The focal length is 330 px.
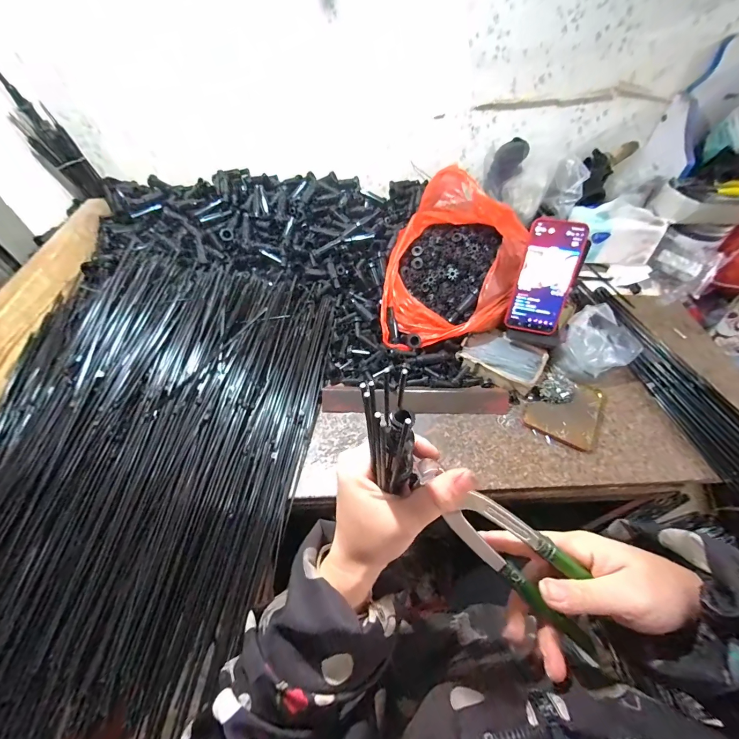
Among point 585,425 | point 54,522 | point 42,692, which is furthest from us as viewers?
point 585,425

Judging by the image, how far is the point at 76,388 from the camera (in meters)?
0.437

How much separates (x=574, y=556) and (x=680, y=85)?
2.974ft

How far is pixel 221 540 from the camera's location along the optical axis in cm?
40.9

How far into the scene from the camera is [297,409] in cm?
50.7

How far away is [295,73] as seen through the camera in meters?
0.605

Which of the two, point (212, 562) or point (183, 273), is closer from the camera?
point (212, 562)

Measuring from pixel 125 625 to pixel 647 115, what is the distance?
1.170m

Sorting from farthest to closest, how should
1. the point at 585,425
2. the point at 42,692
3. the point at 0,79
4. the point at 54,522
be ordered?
the point at 0,79
the point at 585,425
the point at 54,522
the point at 42,692

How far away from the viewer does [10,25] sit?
53.8 cm

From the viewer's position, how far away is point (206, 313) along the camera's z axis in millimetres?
528

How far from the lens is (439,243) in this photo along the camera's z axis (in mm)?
607

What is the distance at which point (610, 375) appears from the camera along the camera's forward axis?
562 mm

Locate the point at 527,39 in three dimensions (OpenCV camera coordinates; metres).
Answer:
(0.276, -0.575, 0.581)

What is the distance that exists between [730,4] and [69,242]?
1210 mm

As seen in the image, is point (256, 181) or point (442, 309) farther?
point (256, 181)

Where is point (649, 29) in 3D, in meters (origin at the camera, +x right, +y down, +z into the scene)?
(0.485, -0.589, 0.578)

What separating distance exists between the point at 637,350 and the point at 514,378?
0.195 metres

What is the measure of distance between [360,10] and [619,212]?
0.563m

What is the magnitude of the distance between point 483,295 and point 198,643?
1.906 feet

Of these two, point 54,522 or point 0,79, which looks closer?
point 54,522

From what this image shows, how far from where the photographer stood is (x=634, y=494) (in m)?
0.469

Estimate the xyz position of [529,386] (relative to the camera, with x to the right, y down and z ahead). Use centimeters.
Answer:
(24.5, 2.6, 51.2)
